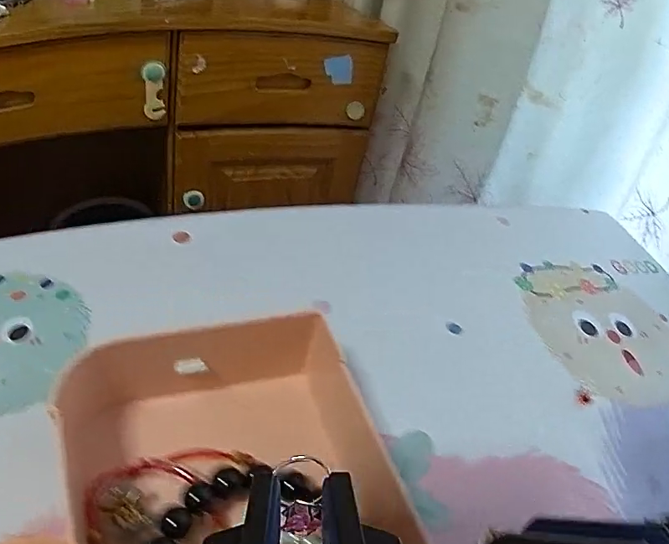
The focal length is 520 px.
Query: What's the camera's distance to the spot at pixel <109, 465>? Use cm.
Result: 20.9 centimetres from the camera.
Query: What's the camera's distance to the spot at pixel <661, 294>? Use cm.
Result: 45.6 centimetres from the camera.
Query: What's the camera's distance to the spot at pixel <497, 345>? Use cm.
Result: 33.7 centimetres from the camera.
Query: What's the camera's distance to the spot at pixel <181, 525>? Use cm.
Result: 18.1 centimetres from the camera.
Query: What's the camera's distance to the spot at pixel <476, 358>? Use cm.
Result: 32.2 centimetres from the camera.
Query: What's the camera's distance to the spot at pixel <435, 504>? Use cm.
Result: 23.5 centimetres from the camera.
